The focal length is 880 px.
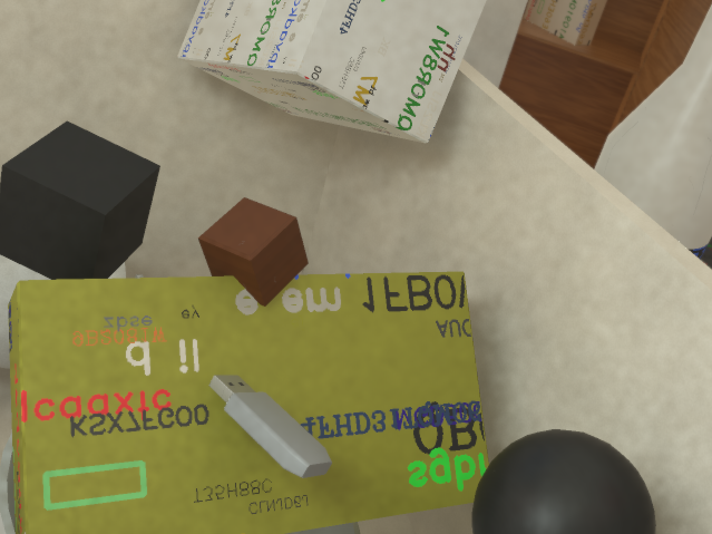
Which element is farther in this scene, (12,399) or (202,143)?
(202,143)

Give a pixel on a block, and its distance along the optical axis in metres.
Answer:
[255,249], 0.309 metres

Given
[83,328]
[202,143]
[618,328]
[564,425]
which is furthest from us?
[202,143]

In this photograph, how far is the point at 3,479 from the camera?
1.031 feet

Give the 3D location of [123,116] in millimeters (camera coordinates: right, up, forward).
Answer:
(-126, 82, 487)

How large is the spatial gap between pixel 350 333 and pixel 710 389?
130mm

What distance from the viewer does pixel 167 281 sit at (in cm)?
31.2

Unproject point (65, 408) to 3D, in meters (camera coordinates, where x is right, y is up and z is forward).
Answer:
(-0.094, -0.046, 0.289)

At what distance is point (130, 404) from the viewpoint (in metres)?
0.298

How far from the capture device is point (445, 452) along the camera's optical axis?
0.343 meters

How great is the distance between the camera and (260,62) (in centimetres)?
37.9

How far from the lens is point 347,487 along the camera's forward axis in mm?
323

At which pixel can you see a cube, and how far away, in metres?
(74, 205), 0.312 metres

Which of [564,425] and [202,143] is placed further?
[202,143]

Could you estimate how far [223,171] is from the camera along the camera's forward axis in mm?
529

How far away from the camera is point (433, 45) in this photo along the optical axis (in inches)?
15.07

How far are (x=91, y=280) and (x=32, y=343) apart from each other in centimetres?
2.8

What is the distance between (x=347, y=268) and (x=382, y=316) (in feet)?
0.619

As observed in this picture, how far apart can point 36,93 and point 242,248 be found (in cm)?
21.3

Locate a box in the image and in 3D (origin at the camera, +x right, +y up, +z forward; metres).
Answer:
(171, 437), at (-0.062, -0.057, 0.301)

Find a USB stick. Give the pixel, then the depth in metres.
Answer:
(272, 427), 0.285 metres
